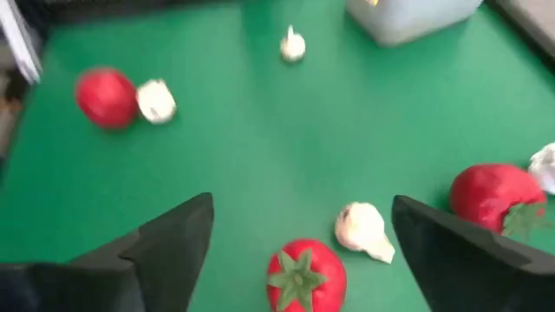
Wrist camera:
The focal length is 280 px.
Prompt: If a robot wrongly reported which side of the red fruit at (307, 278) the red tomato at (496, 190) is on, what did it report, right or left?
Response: Left

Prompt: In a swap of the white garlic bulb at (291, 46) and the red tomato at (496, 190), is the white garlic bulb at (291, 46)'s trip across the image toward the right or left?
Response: Right

